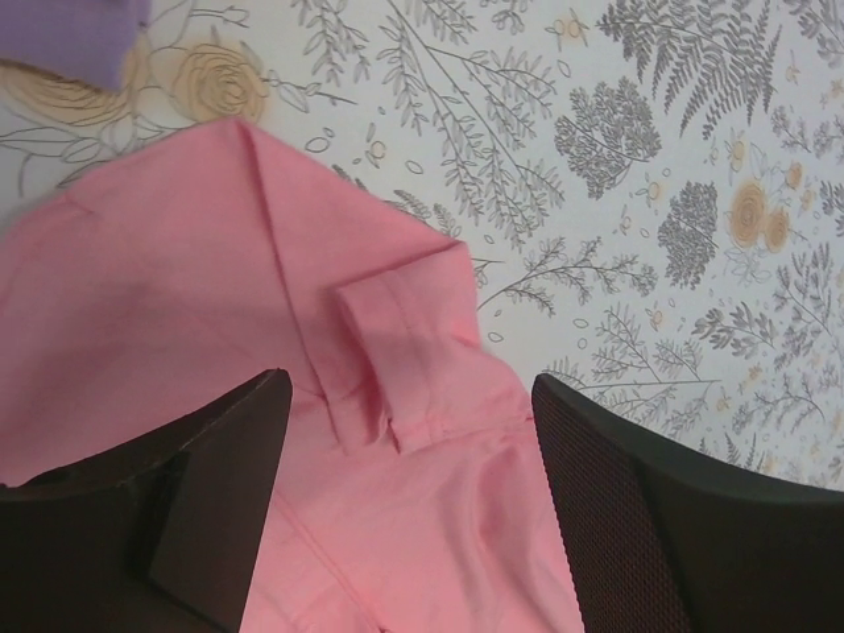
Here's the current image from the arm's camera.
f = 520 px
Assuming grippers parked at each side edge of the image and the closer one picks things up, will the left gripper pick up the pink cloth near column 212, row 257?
yes
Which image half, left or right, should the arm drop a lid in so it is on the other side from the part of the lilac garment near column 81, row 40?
right
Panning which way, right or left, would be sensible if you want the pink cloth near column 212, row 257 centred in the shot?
left
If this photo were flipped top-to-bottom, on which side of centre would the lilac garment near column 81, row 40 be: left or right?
left
